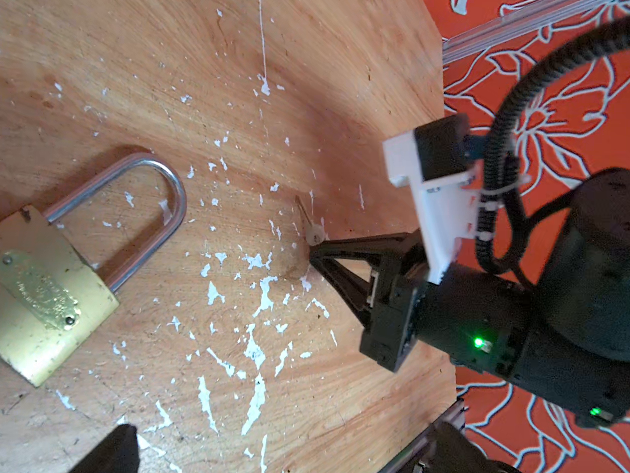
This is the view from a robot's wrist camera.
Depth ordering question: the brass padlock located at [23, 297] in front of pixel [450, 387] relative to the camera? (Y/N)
Y
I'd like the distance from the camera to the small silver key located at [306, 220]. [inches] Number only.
12.2
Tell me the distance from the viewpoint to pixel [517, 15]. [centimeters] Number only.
74.7
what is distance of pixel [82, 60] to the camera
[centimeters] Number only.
16.2
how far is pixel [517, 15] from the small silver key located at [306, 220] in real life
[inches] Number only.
28.7
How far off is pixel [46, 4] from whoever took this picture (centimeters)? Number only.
15.0
